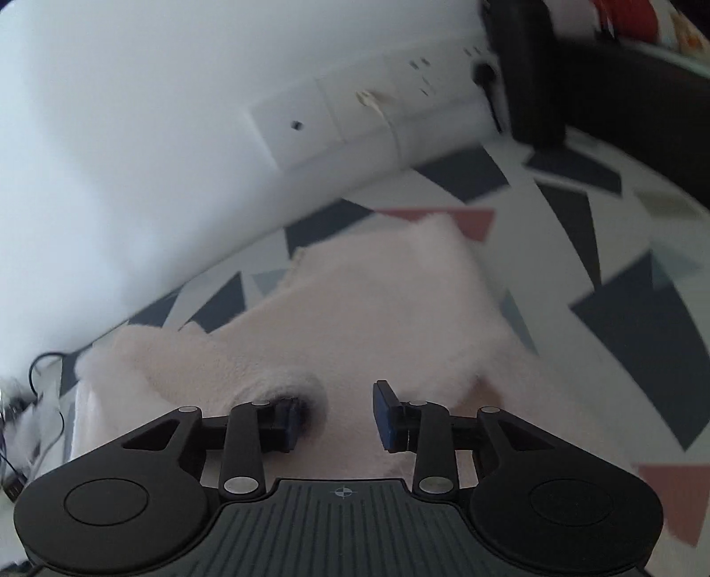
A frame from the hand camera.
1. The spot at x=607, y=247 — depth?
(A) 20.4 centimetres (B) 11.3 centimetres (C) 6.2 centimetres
(A)
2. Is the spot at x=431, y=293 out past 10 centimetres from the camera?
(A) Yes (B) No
(A)
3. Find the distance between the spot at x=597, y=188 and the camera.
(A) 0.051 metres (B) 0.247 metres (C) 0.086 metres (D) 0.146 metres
(B)
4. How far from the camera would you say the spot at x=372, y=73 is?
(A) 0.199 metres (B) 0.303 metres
(B)
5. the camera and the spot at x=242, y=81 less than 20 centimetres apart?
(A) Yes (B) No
(B)
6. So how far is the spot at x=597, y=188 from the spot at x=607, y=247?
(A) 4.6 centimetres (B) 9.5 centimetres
(B)
